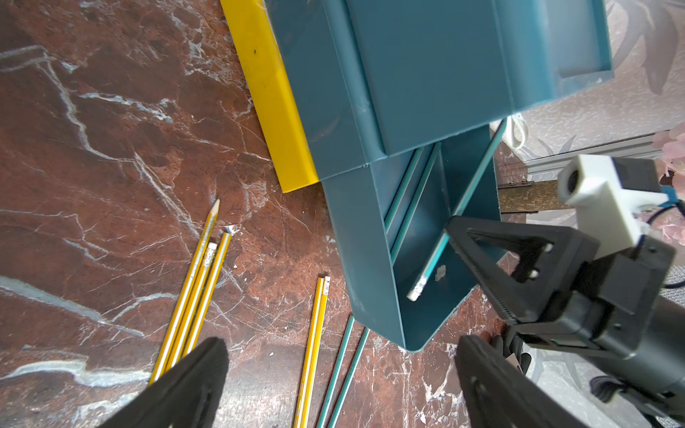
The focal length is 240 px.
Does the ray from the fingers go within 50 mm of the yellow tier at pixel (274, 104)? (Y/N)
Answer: N
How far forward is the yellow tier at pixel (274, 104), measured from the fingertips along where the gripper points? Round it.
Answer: Around 6 in to go.
